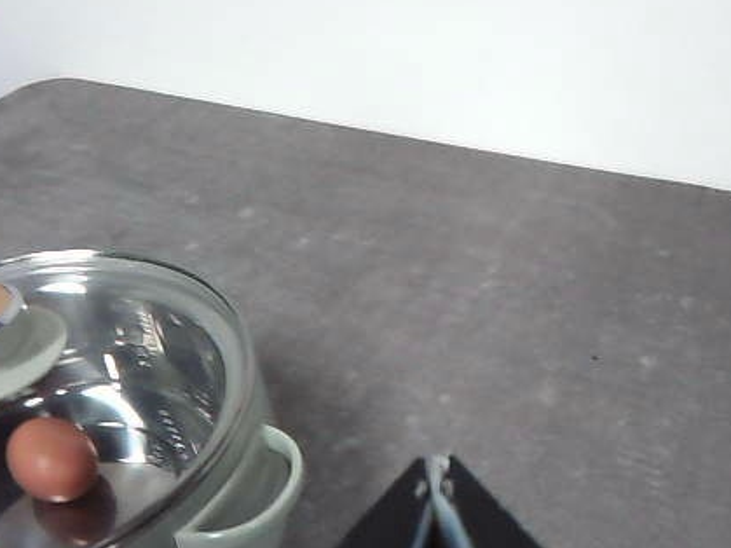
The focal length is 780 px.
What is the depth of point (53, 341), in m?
0.376
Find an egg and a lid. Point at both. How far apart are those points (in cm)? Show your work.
Egg: at (51, 458), depth: about 42.2 cm
Lid: at (126, 346), depth: about 49.0 cm
Gap in the image plane: about 5.9 cm
Depth gap = 49.0 - 42.2 = 6.8 cm
Straight-line distance = sqrt(gap in the image plane^2 + depth gap^2) = sqrt(5.9^2 + 6.8^2) = 9.0 cm
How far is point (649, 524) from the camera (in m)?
0.490
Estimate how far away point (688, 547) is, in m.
0.477
